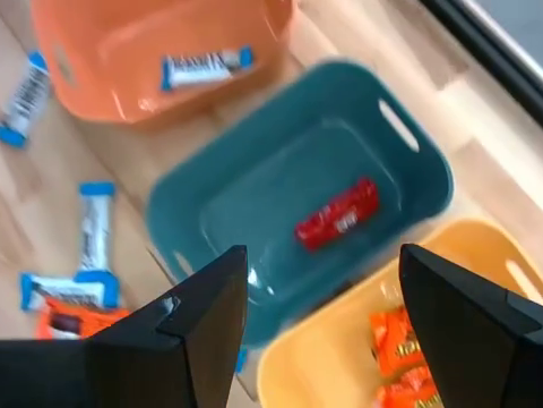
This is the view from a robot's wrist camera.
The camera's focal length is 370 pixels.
The teal plastic bin located at (x=210, y=198) lies at roughly 13.5 in from the camera.
The distance between the camera and pixel (x=20, y=290) comes out to 14.4 in.
The z-distance from the camera to pixel (x=146, y=168) is 14.5 in.
Pixel (x=267, y=285) has a depth from the camera of 13.0 in.
